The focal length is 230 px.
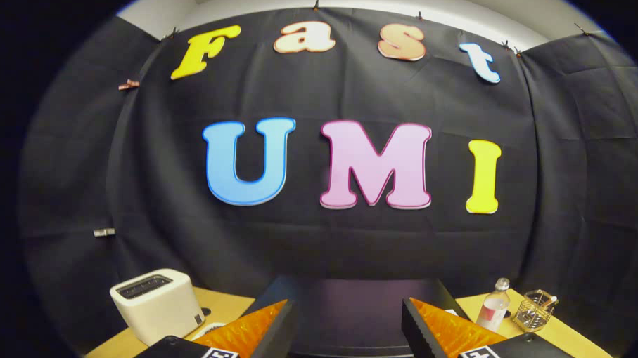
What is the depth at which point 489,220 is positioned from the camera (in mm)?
692

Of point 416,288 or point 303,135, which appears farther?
point 303,135

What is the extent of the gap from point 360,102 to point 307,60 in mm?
295

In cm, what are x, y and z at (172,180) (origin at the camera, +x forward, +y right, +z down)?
(77.3, -57.5, -1.8)

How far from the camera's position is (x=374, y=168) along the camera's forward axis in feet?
2.407

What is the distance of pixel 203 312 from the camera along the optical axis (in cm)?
49.4

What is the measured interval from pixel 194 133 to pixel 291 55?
1.664 feet

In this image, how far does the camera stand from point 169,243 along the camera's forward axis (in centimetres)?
75.1

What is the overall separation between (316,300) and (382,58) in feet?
3.054

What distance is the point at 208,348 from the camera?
6.0 cm

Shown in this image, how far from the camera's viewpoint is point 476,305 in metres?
0.480

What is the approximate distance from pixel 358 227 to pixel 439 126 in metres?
0.509

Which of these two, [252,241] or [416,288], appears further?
[252,241]

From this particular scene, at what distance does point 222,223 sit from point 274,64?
71.1 centimetres

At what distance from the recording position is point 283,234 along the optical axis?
735mm

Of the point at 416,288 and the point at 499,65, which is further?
the point at 499,65

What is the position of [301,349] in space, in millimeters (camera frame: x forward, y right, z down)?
(192, -29, 218)

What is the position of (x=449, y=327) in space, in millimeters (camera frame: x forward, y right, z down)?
(77, 63, 83)

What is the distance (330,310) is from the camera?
11.07 inches

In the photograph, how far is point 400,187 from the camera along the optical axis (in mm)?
723

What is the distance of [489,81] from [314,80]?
30.49 inches
